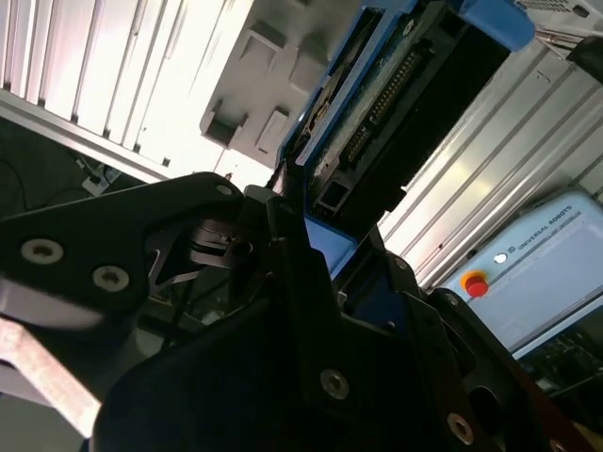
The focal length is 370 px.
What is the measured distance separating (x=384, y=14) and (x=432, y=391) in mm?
127

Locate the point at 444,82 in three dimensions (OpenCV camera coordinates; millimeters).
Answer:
(43, -42, 110)

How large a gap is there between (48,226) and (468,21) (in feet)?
0.370

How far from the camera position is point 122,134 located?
46.9 centimetres

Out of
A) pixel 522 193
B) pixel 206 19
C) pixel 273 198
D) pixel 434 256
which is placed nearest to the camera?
pixel 273 198

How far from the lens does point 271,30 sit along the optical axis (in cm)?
39.1

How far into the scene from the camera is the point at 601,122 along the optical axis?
0.442 meters

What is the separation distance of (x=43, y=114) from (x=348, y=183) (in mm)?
482

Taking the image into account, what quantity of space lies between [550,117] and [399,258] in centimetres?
42.9

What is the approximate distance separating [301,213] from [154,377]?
0.225ft

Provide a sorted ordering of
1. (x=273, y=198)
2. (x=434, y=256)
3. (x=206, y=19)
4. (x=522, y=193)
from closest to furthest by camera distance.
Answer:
(x=273, y=198) < (x=206, y=19) < (x=522, y=193) < (x=434, y=256)

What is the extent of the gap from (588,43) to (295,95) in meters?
0.267

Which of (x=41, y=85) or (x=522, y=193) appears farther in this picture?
(x=522, y=193)

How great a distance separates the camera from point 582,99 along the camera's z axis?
1.403ft

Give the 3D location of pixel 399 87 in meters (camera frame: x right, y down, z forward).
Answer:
(0.031, -0.042, 0.116)

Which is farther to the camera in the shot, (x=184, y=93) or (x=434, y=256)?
(x=434, y=256)

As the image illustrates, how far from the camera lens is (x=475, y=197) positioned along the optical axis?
19.81 inches

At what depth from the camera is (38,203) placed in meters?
1.500

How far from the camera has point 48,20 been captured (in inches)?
15.73

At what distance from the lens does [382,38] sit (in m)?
0.131

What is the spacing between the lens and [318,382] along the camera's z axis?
0.066 metres

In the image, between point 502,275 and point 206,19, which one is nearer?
point 206,19

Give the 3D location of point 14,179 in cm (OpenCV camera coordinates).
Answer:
(-111.5, -17.1, 144.1)
